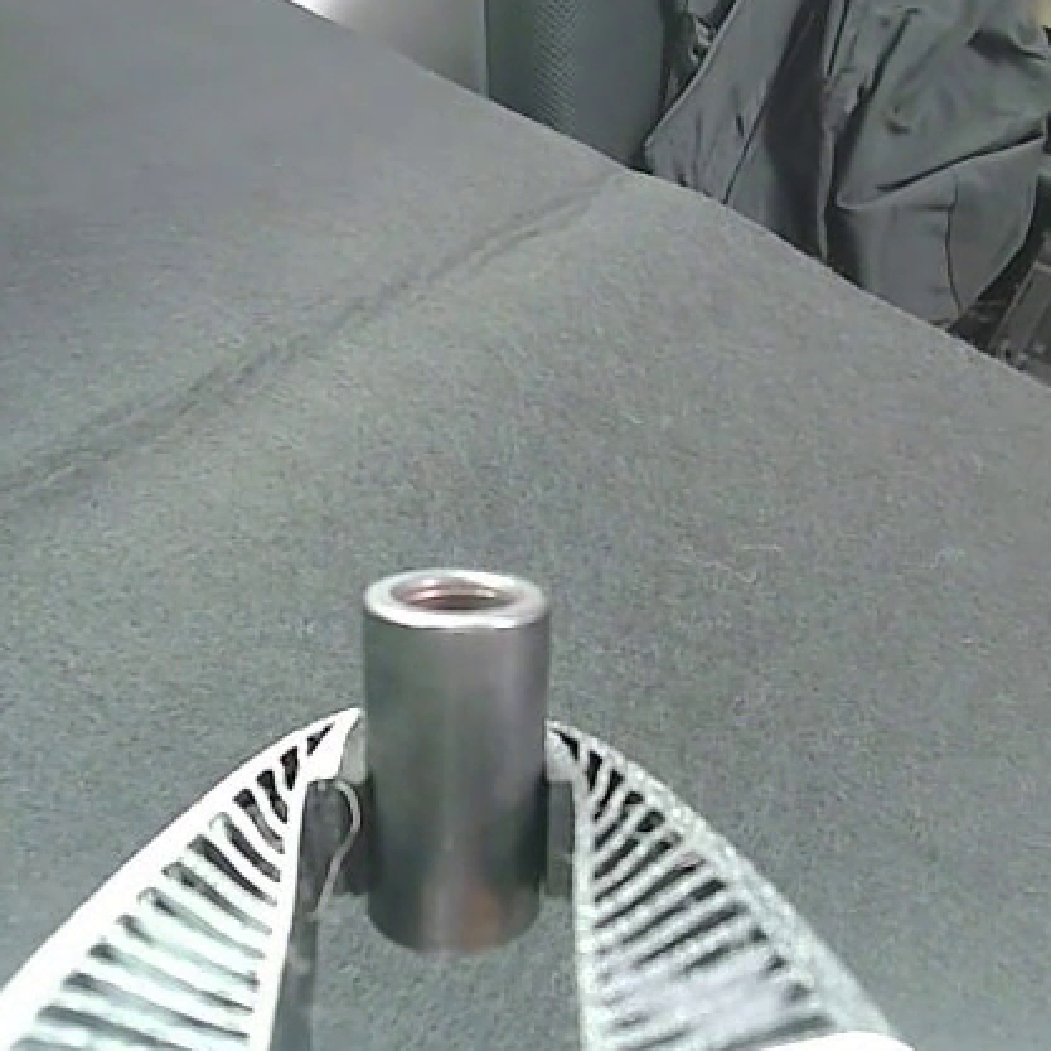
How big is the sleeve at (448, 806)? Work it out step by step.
Real size ≈ 4.1 cm
Edges: (445, 952), (454, 569)
Apparent size = √((454 - 445)² + (952 - 569)²) = 383 px
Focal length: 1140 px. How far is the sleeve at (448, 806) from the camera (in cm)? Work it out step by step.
Distance from the camera = focal length × real size / apparent size = 1140 × 4.1 / 383 = 12.2 cm
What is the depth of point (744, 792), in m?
0.276
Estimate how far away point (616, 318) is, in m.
0.408
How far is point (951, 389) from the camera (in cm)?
40.8
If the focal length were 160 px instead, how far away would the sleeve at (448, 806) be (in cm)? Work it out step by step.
Distance from the camera = focal length × real size / apparent size = 160 × 4.1 / 383 = 1.7 cm
